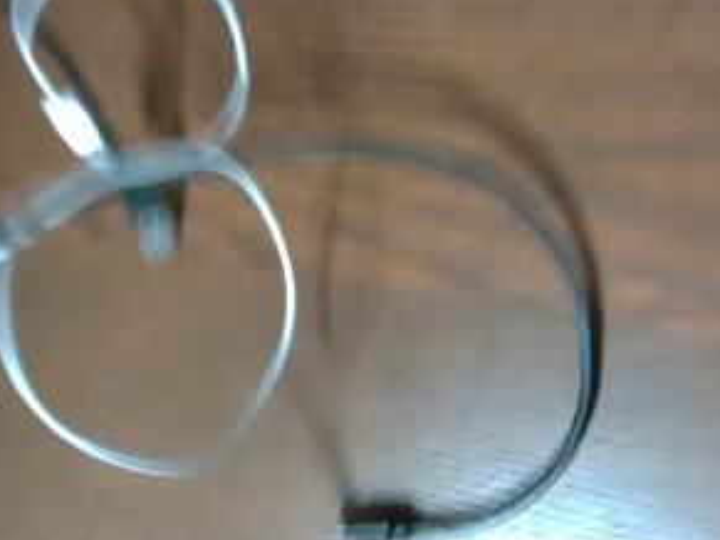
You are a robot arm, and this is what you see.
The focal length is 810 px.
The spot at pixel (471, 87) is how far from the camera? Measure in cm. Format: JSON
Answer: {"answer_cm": 27.2}
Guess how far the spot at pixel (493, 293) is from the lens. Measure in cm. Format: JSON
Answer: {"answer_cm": 26.7}
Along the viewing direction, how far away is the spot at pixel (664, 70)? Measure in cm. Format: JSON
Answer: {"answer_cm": 24.1}
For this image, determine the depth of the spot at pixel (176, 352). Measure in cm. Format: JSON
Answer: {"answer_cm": 33.6}
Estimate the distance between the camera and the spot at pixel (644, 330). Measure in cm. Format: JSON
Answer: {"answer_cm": 24.3}
